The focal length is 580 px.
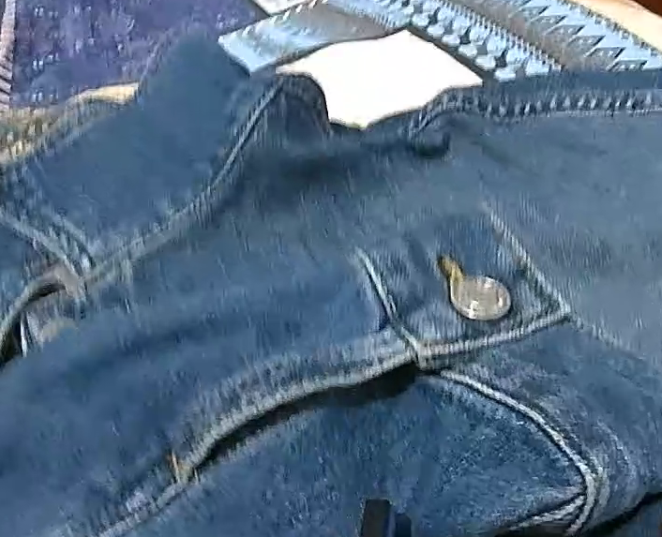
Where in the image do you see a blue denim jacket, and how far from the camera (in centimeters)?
[528,335], 14.3 centimeters

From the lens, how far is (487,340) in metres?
0.141

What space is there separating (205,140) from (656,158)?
0.534 feet

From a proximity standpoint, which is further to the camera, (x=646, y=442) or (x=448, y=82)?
(x=448, y=82)

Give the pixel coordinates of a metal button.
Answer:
(483, 298)

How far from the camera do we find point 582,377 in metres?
0.128

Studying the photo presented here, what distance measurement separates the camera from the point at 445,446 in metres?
0.119

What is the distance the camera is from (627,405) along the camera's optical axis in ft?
0.393

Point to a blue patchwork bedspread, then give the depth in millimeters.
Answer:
(106, 7), 432 millimeters

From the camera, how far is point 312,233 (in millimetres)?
194

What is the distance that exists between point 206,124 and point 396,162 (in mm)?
73

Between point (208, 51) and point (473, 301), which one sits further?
point (208, 51)

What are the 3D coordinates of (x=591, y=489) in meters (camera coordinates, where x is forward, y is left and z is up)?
(0.098, -0.050, -0.043)

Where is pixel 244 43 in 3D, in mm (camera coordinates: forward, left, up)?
(366, 62, 152)

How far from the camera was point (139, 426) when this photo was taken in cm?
14.6

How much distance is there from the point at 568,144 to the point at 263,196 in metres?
0.112

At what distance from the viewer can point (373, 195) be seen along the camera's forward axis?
0.204 m

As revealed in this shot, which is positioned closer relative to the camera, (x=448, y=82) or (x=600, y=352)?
(x=600, y=352)

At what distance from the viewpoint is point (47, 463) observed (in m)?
0.147
